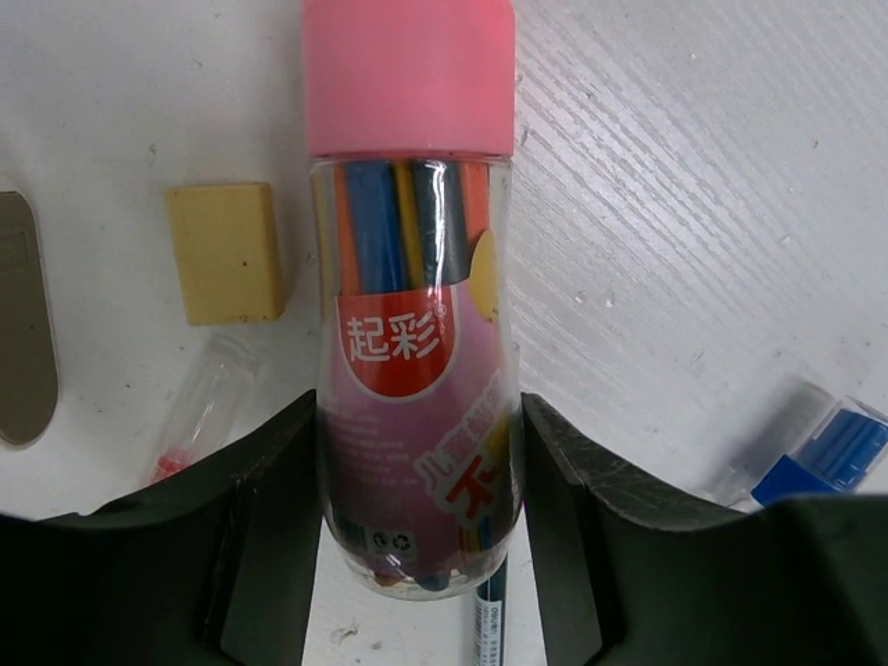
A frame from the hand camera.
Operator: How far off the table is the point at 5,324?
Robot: 1.7 cm.
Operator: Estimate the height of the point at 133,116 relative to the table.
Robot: 0.0 cm.
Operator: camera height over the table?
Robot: 14.1 cm.
